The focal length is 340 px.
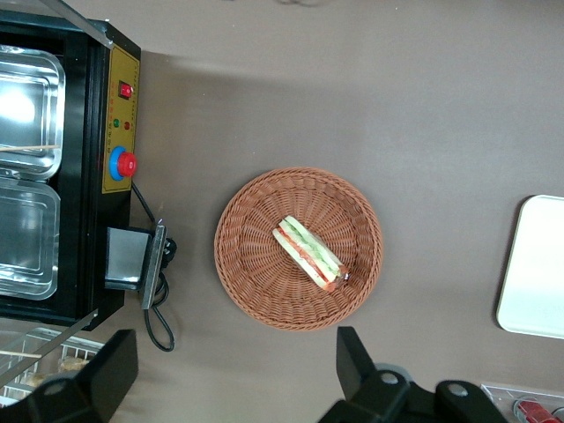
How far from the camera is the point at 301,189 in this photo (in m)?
0.62

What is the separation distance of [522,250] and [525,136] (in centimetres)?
20.8

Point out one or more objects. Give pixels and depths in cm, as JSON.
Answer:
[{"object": "cream tray", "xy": [533, 264], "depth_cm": 63.1}, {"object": "red button", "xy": [126, 91], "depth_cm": 56.4}, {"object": "round reddish-brown wicker basket", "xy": [256, 264], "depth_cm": 64.5}, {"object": "sandwich", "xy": [309, 254], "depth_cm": 55.7}]

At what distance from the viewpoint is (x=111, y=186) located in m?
0.56

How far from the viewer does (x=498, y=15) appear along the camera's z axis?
1.913 ft

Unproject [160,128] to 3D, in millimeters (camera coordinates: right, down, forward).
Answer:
(-228, -162, 629)

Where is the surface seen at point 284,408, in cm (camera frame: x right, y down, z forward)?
(-0.1, 39.2, 69.2)

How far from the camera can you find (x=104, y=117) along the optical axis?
0.51 meters

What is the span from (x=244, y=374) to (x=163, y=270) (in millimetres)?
263

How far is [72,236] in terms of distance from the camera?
521mm

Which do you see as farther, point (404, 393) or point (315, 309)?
point (315, 309)

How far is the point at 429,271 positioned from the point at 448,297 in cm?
6.3

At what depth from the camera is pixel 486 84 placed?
598 millimetres

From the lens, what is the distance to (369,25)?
1.946 ft

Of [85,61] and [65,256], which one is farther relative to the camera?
[65,256]

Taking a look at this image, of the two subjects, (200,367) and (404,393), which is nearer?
(404,393)

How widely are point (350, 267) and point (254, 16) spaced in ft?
1.58

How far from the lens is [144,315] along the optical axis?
2.221 feet
